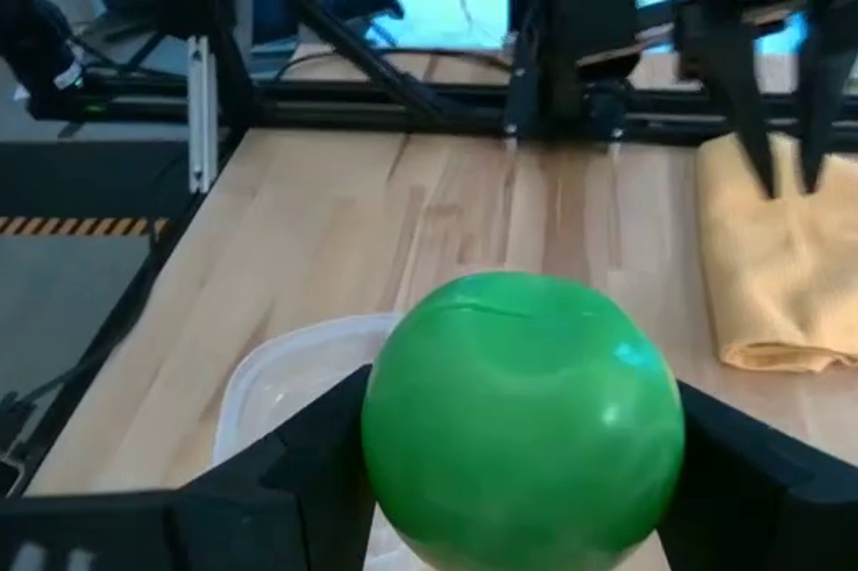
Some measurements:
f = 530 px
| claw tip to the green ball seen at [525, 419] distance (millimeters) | 39 |
